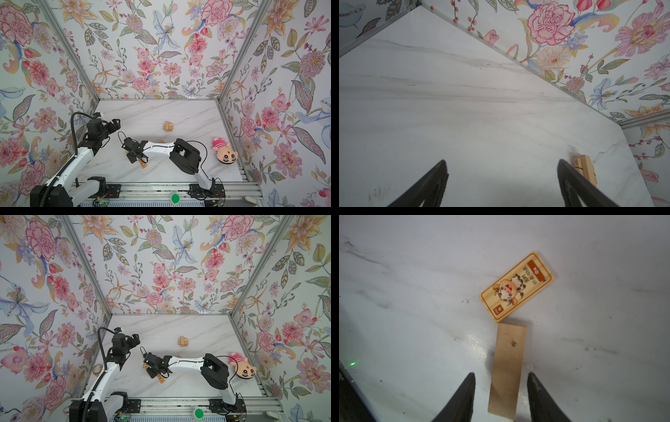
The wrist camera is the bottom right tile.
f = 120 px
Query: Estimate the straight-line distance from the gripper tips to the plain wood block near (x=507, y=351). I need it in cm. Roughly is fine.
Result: 2 cm
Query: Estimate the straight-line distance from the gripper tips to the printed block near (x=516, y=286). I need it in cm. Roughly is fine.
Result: 7 cm
